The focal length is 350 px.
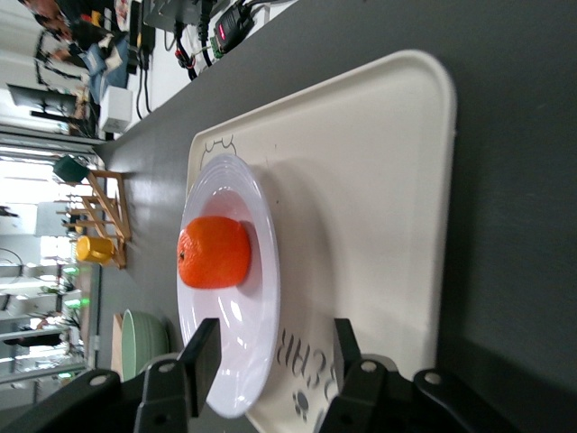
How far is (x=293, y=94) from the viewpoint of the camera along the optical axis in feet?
0.865

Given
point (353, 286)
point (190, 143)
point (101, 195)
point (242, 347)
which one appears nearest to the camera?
point (353, 286)

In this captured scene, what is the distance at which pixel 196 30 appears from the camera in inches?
19.34

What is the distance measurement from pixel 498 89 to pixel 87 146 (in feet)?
4.902

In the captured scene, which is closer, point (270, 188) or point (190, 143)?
point (270, 188)

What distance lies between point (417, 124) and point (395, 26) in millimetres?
65

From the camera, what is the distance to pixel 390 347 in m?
0.188

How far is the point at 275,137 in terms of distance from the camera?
30.1cm

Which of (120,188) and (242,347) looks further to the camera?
(120,188)

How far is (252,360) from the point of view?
0.840ft

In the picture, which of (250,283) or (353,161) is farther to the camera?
(250,283)

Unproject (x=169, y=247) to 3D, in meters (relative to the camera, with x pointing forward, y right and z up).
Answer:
(0.584, -0.205, -0.050)

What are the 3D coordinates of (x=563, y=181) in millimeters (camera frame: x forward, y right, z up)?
(130, 102, 14)

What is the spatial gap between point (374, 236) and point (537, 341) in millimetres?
91

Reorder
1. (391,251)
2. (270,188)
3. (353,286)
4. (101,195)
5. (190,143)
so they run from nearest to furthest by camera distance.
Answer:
(391,251)
(353,286)
(270,188)
(190,143)
(101,195)

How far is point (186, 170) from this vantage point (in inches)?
20.68

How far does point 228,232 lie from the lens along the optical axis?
30.6 cm

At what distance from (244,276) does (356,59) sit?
20.4cm

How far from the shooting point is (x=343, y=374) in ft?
0.398

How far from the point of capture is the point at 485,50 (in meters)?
0.157

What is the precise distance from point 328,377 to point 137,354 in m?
0.389

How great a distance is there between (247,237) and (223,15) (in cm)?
26.4

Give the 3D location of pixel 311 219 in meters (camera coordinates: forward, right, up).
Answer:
(0.252, 0.015, -0.001)
